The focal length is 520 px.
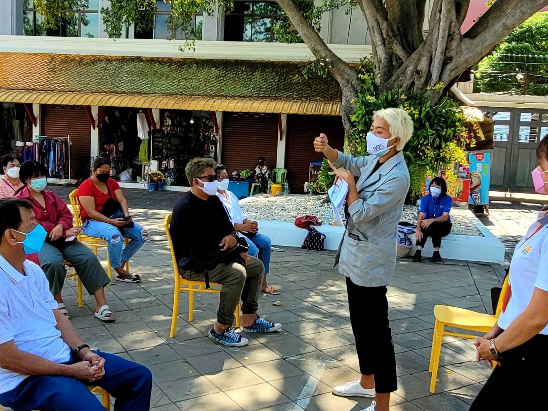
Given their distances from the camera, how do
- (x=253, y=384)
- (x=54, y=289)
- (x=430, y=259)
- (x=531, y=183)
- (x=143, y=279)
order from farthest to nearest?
(x=531, y=183), (x=430, y=259), (x=143, y=279), (x=54, y=289), (x=253, y=384)

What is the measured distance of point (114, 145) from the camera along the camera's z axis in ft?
50.6

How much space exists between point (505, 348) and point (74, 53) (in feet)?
53.2

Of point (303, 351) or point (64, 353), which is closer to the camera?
point (64, 353)

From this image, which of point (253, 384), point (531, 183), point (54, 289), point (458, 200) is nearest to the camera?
point (253, 384)

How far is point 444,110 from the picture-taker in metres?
8.59

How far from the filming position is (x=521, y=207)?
14976 millimetres

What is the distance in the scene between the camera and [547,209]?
2.24m

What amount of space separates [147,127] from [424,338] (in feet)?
39.3

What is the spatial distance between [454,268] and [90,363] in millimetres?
5720

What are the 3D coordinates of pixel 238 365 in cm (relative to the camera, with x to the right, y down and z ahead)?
(-26, 115, 378)

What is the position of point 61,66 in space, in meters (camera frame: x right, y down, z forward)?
(-6.30, -4.12, 15.23)

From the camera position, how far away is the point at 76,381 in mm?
2321

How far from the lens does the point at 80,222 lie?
5.60 metres

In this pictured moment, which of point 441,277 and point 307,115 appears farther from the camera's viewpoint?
point 307,115

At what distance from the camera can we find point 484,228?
8564 mm

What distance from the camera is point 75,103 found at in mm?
13344

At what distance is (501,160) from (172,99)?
11.1 metres

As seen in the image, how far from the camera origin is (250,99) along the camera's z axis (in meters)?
13.5

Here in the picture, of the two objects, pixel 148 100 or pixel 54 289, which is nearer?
pixel 54 289

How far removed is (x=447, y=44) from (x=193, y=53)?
8.56m

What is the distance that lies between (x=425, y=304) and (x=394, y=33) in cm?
563

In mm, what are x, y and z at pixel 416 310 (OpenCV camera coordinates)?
(1390, 1035, 5222)
